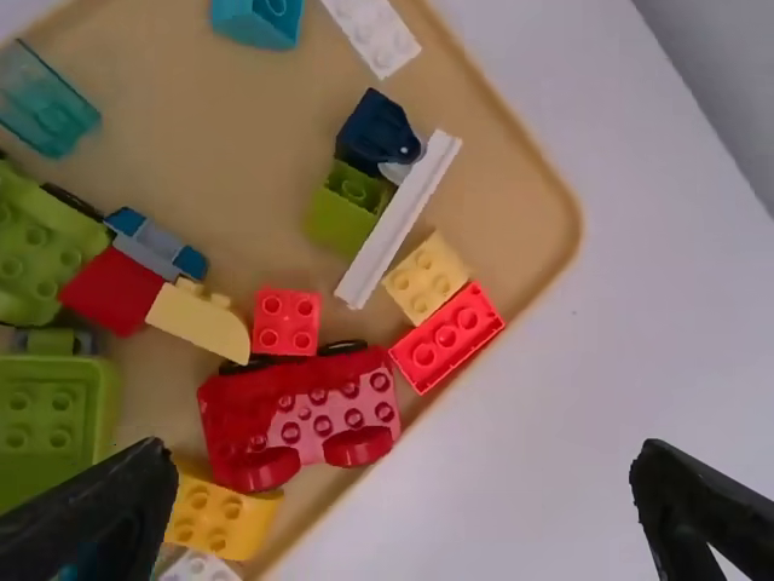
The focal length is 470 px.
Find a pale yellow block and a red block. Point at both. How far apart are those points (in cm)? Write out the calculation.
Pale yellow block: at (427, 277), depth ≈ 25.2 cm
Red block: at (446, 337), depth ≈ 26.3 cm
Gap across the image ≈ 3.4 cm
Depth gap = 26.3 - 25.2 = 1.1 cm
Straight-line distance = √(gap across the image² + depth gap²) = √(3.4² + 1.1²) = 3.6 cm
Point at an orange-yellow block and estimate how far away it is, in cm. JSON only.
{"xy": [219, 516], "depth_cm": 22.7}
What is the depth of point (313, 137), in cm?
25.7
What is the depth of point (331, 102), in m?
0.259
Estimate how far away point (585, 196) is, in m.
0.300
